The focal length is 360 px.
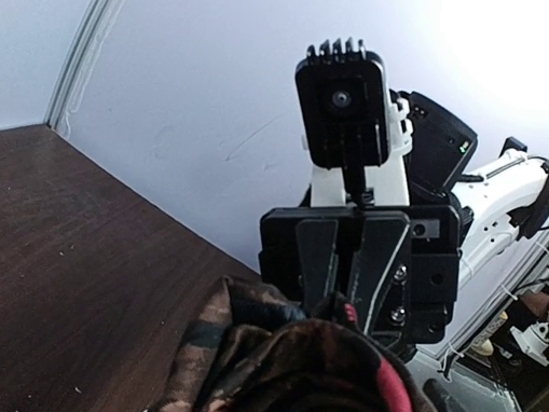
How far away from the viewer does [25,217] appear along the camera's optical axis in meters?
0.429

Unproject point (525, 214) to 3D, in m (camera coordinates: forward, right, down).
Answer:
(0.399, 0.330, 0.009)

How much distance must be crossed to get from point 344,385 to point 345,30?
621mm

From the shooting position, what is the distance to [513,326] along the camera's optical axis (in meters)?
1.048

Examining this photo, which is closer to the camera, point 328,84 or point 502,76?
point 328,84

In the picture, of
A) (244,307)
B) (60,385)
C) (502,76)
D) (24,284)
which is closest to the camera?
(244,307)

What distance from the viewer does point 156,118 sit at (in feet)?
2.272

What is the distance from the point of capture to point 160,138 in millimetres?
702

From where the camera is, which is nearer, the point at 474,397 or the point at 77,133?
the point at 474,397

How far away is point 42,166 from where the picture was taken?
1.796 ft

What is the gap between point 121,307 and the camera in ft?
1.337

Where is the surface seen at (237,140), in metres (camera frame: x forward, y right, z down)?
(0.670, -0.069, -0.121)

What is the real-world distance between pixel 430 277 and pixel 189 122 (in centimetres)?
60.2

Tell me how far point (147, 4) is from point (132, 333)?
61.7 cm

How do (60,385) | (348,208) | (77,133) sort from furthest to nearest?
1. (77,133)
2. (60,385)
3. (348,208)

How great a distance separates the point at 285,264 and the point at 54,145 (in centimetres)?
64.1

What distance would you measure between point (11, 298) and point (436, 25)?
0.734m

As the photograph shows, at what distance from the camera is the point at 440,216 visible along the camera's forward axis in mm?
162

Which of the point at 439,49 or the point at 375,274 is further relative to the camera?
the point at 439,49

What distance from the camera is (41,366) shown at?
27.9cm

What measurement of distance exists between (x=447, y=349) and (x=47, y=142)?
3.045 ft

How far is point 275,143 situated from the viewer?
65.5cm

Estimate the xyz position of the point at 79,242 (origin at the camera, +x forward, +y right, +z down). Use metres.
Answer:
(0.459, -0.274, 0.049)
